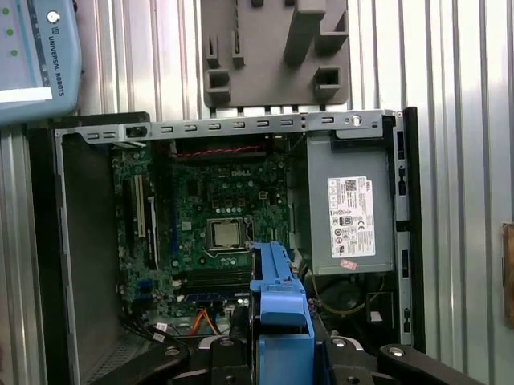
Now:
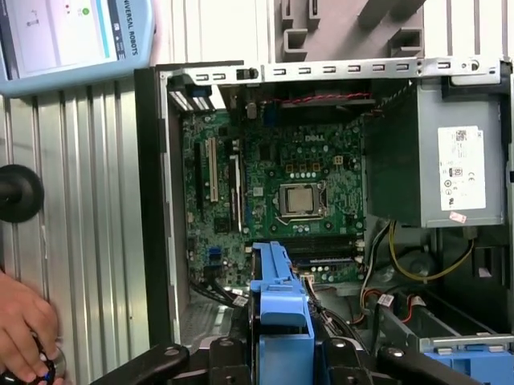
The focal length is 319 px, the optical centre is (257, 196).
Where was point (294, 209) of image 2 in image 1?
[220, 243]
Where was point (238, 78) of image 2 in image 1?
[128, 136]
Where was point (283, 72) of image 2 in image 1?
[170, 130]
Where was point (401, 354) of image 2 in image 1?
on the gripper
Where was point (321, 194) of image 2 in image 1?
[247, 228]
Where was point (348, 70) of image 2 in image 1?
[233, 127]
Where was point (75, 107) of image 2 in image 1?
[11, 144]
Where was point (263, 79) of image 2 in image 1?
[150, 137]
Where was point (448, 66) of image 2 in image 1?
[332, 120]
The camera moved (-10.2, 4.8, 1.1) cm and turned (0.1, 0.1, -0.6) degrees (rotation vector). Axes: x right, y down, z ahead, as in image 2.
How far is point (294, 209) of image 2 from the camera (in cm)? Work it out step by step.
Match in image 1: (220, 243)
Lens distortion: small
Corrected for the turn = (220, 243) rotated by (-0.1, -0.1, 0.6) degrees = (219, 243)
Parallax in x = 219 − 294 = -75 px
Pixels from centre = 219 − 257 = -38 px
Depth = (focal length × move right − pixels from centre × move ahead) / parallax = (319 × (-10.2) − (-38) × 1.1) / (-75) = (-3253.8 − (-41.8)) / (-75) = -3212 / (-75) = 42.8 cm
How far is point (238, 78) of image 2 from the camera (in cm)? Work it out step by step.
Match in image 1: (128, 136)
Lens distortion: small
Corrected for the turn = (128, 136) rotated by (-0.1, -0.1, 0.6) degrees = (128, 135)
Parallax in x = 128 − 238 = -110 px
Pixels from centre = 128 − 257 = -129 px
Depth = (focal length × move right − pixels from centre × move ahead) / parallax = (319 × (-10.2) − (-129) × 1.1) / (-110) = (-3253.8 − (-141.9)) / (-110) = -3111.9 / (-110) = 28.3 cm
